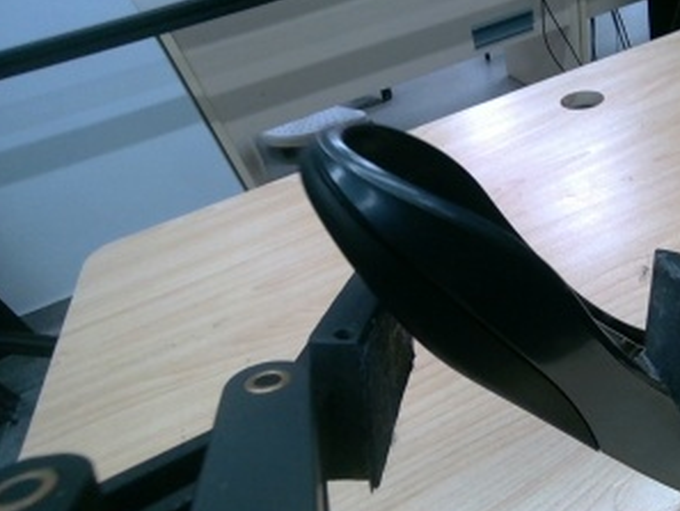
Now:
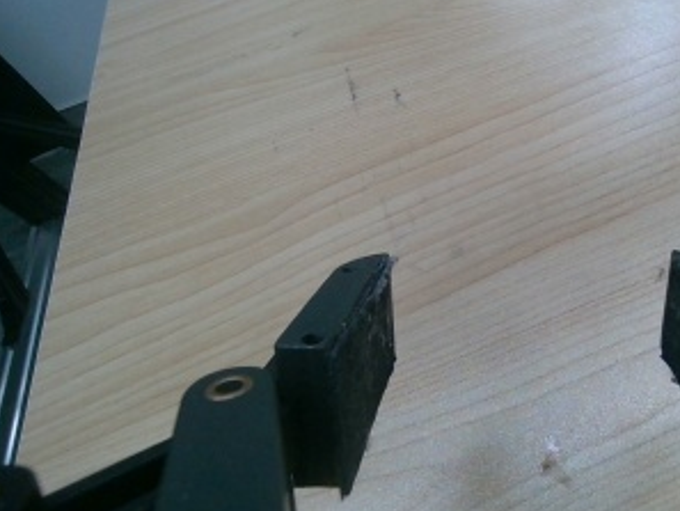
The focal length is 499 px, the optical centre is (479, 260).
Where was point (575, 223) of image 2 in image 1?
[384, 502]
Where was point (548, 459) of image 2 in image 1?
out of view
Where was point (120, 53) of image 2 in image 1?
[76, 340]
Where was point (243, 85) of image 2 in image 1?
[168, 374]
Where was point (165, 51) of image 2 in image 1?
[113, 339]
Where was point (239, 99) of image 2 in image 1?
[163, 388]
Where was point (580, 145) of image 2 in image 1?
[398, 432]
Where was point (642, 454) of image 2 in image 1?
out of view
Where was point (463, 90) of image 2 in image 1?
hidden
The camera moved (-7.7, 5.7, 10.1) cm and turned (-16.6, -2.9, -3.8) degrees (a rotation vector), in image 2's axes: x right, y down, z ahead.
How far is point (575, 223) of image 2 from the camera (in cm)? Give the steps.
Match in image 1: (384, 502)
Lens distortion: small
Corrected for the turn = (384, 502) rotated by (16.6, 2.9, 3.8) degrees = (407, 335)
Disparity in x = 407 − 575 = -168 px
Pixels from centre = 407 − 479 = -72 px
Depth = (focal length × move right − pixels from centre × move ahead) / disparity = (499 × (-7.7) − (-72) × 10.1) / (-168) = (-3842.3 − (-727.2)) / (-168) = -3115.1 / (-168) = 18.5 cm
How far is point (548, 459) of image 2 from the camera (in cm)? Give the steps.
Match in image 1: out of view, so can't triangulate
Depth ≈ 14.0 cm
